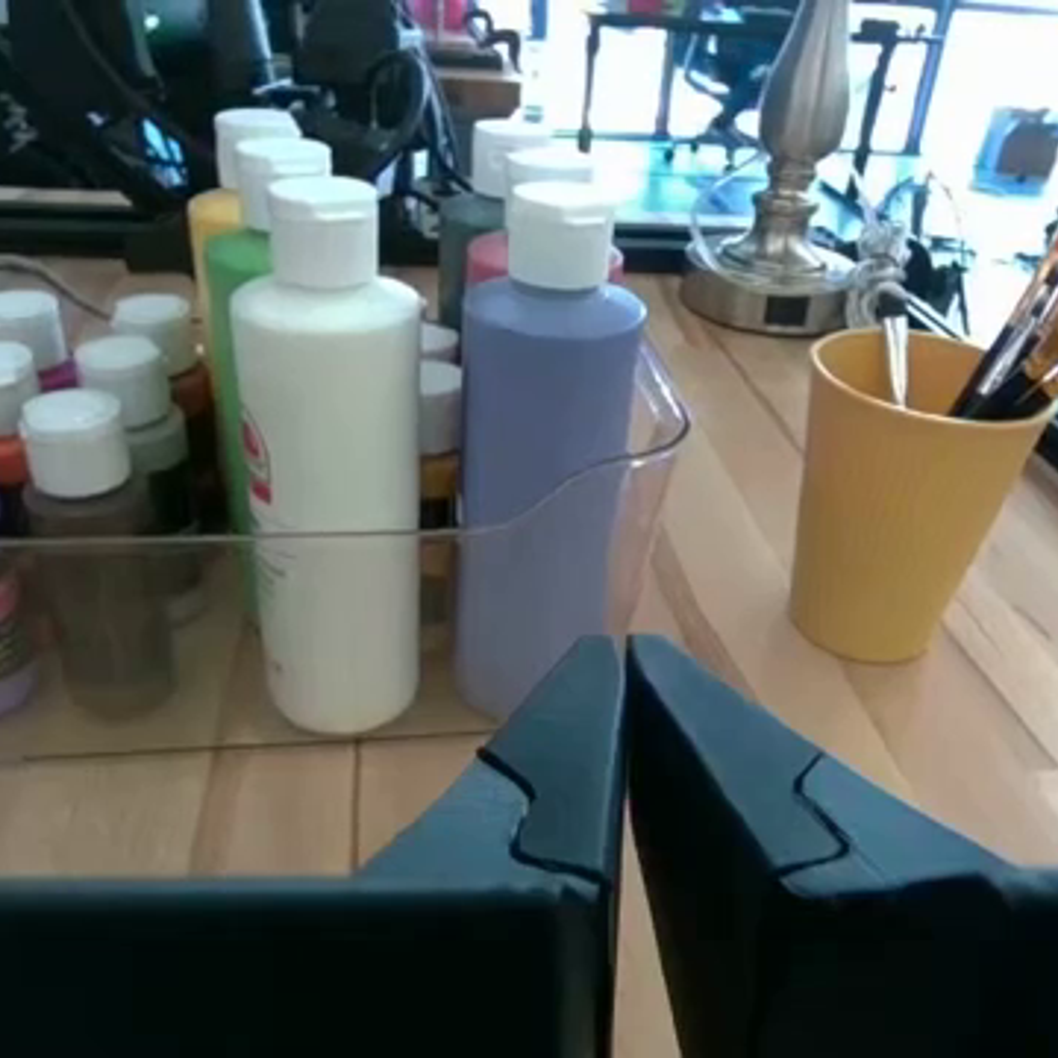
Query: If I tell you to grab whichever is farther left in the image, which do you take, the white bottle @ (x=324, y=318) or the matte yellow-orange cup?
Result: the white bottle
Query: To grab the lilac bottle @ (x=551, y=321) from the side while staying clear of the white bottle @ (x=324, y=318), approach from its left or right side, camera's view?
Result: right
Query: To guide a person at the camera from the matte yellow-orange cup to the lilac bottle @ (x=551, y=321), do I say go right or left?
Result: left
